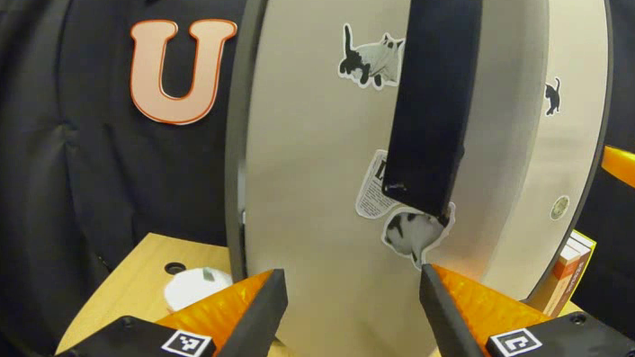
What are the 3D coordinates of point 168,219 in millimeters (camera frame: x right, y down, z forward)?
(-463, 158, 805)

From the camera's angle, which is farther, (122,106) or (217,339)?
(122,106)

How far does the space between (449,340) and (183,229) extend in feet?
2.889

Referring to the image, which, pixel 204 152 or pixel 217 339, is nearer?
pixel 217 339

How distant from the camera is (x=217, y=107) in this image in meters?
0.691

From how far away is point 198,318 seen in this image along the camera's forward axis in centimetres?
9.4

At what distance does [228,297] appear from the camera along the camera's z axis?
0.115m

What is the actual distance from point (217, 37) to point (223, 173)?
408 millimetres

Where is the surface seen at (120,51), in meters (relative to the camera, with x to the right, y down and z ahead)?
(-0.582, -0.376, 0.605)

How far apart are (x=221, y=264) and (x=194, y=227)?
19.3 cm

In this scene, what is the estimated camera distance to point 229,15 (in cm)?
60.3

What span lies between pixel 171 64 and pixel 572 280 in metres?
1.021

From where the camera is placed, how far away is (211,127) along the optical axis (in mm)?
711

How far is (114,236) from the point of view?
30.15 inches

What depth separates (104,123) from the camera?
676mm

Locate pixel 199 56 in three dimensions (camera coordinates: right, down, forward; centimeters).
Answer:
(-31.6, -34.2, 63.4)

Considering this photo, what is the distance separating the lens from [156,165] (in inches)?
29.03

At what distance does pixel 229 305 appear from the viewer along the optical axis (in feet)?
0.356

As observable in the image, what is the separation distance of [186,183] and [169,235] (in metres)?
0.225

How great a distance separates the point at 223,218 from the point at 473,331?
0.805 metres

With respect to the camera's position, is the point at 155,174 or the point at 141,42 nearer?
the point at 141,42
